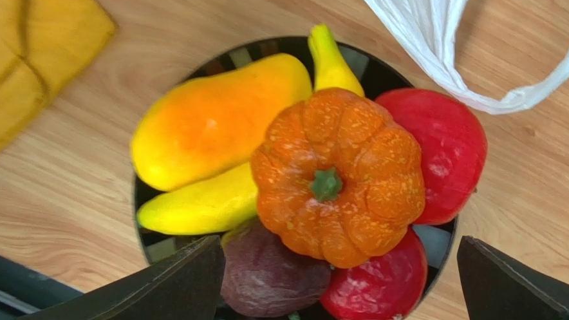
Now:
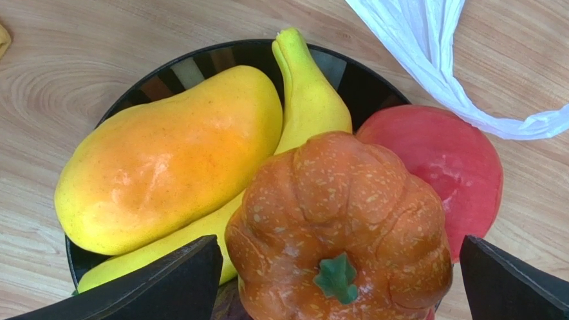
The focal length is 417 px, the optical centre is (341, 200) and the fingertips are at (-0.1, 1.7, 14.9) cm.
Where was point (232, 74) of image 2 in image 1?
[274, 58]
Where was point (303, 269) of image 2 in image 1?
[302, 179]
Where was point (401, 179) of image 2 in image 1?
[382, 116]
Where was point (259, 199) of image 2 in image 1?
[275, 125]
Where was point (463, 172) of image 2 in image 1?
[449, 136]
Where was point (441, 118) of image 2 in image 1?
[439, 97]
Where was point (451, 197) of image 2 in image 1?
[437, 156]
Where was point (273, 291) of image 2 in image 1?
[279, 196]
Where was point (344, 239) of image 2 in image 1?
[334, 155]
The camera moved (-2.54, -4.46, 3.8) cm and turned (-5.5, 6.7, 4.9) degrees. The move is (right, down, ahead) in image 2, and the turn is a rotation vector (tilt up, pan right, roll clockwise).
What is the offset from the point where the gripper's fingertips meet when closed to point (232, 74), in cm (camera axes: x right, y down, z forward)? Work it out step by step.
In image 1: (274, 58)
Lens distortion: small
With the camera's turn undone = (274, 58) rotated by (5.5, -6.7, -4.9) degrees = (204, 16)
Shift in y = 16 - 74 = -58 px
Pixels from centre = 16 - 200 = -184 px
Depth = (focal length · move down - pixels from centre · move ahead) / shift = (417 · (-4.46) - (-184) · 3.8) / (-58) = (-1859.82 - (-699.2)) / (-58) = -1160.62 / (-58) = 20.0 cm
Right of the camera = (x - centre x) · depth / focal length = (232 - 341) · 20.0 / 417 = -5.2 cm
Down from the camera = (y - centre y) · depth / focal length = (74 - 200) · 20.0 / 417 = -6.0 cm
Offset = (right, down, depth) - fingertips = (-5.2, -6.0, 20.0) - (-0.1, 1.7, 14.9) = (-5.1, -7.7, 5.1) cm
Between the fingers? no
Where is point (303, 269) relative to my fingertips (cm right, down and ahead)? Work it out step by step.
In image 1: (302, 179)
Lens distortion: small
With the camera's turn undone = (302, 179) rotated by (5.5, -6.7, -4.9) degrees = (248, 143)
Shift in y = 143 - 269 = -126 px
Pixels from centre = 143 - 200 = -57 px
Depth = (focal length · move down - pixels from centre · move ahead) / shift = (417 · (-4.46) - (-57) · 3.8) / (-126) = (-1859.82 - (-216.6)) / (-126) = -1643.22 / (-126) = 13.0 cm
Right of the camera = (x - centre x) · depth / focal length = (303 - 341) · 13.0 / 417 = -1.2 cm
Down from the camera = (y - centre y) · depth / focal length = (269 - 200) · 13.0 / 417 = 2.2 cm
Offset = (right, down, depth) - fingertips = (-1.2, 2.2, 13.0) - (-0.1, 1.7, 14.9) = (-1.1, 0.5, -1.9) cm
Between the fingers? maybe
